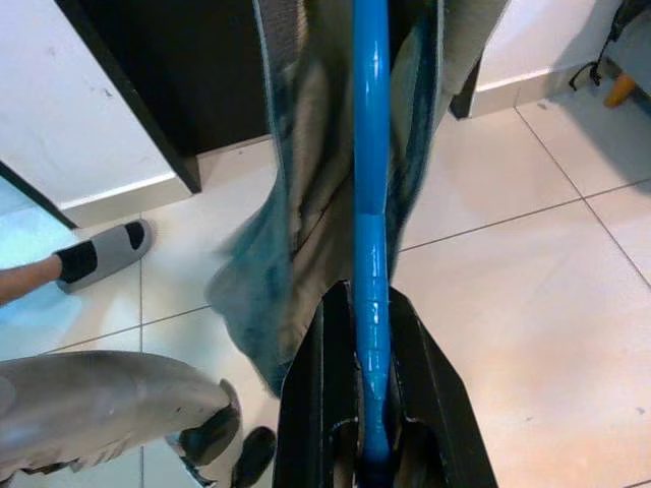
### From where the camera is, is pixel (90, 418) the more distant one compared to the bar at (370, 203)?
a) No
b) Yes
b

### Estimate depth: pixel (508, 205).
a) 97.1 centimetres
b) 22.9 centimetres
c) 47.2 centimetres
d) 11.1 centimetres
a

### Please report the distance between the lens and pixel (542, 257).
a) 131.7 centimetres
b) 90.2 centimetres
b

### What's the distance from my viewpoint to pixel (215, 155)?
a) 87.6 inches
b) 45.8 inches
b

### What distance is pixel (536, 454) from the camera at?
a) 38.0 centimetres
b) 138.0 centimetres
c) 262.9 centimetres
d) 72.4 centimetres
d

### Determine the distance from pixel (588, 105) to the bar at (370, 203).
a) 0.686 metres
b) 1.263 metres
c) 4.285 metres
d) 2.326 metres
b

